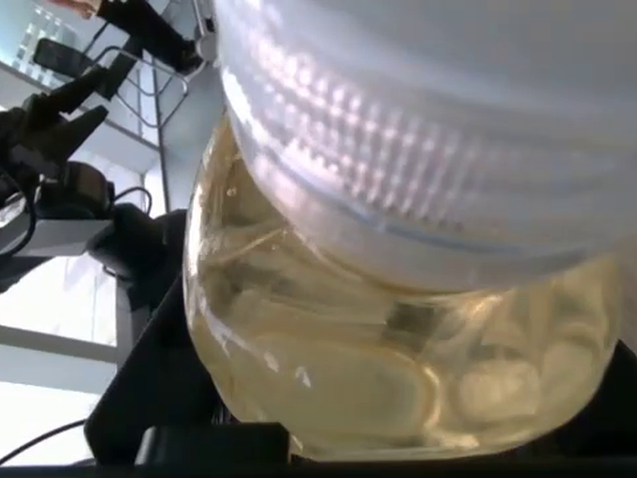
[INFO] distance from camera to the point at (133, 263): 675 millimetres
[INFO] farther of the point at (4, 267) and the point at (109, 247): the point at (109, 247)
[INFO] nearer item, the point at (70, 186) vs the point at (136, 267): the point at (70, 186)
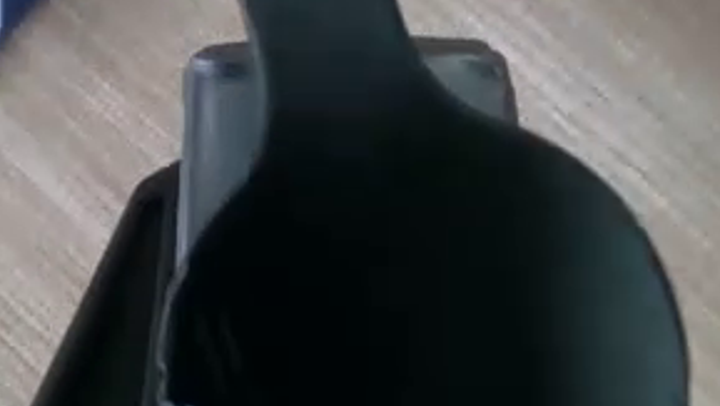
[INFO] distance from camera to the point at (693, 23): 222 millimetres
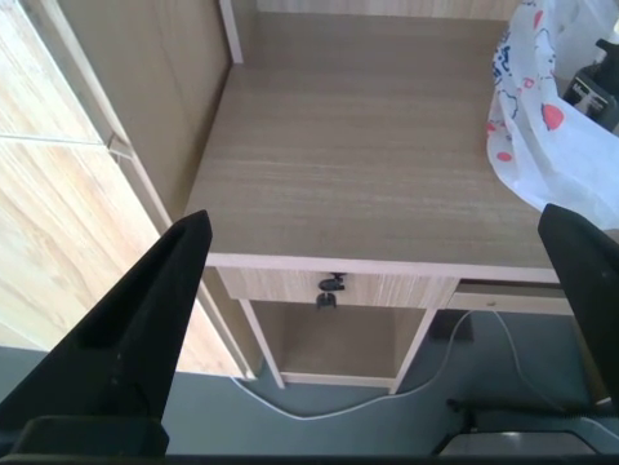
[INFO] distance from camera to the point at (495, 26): 681 millimetres
